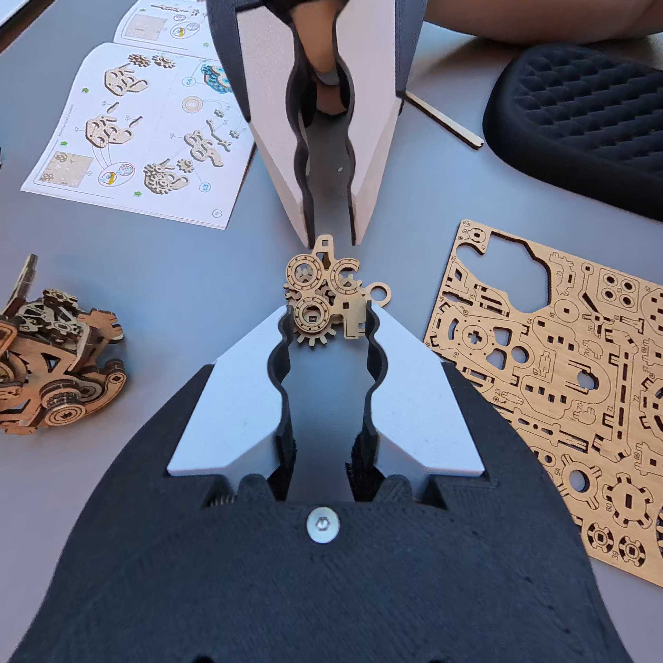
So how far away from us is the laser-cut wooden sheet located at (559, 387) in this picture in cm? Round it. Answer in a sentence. The depth of the laser-cut wooden sheet located at (559, 387) is 16 centimeters.
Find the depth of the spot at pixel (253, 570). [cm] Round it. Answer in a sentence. The z-distance from the camera to the spot at pixel (253, 570) is 4 centimeters.
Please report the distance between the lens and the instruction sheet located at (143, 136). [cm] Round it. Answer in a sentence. The estimated depth of the instruction sheet located at (143, 136) from the camera is 20 centimeters.
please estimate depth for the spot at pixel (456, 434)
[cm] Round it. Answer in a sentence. Looking through the camera, the spot at pixel (456, 434) is about 7 centimeters away.
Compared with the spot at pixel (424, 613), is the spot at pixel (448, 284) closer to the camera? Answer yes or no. No.
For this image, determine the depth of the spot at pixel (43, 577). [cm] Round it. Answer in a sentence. The photo places the spot at pixel (43, 577) at a depth of 13 centimeters.
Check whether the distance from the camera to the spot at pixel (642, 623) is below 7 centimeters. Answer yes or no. No.
